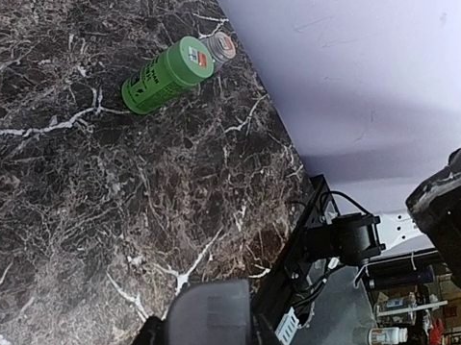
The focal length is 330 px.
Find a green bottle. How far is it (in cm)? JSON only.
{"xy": [180, 67], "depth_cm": 32.1}
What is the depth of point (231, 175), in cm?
49.2
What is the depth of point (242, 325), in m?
0.079
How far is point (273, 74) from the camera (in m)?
0.715
